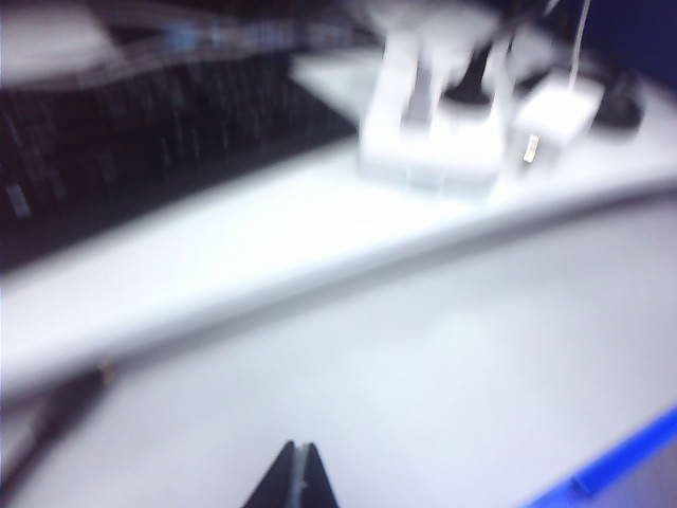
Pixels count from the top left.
the black keyboard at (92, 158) offset left or right of the fingertips (cm; count right as positive)	-12.5
wrist frame vert delta from the gripper axis to the black keyboard (cm; count up as positive)	+0.2
the black keyboard forward distance from tips along the gripper's pointing direction (cm)	17.7
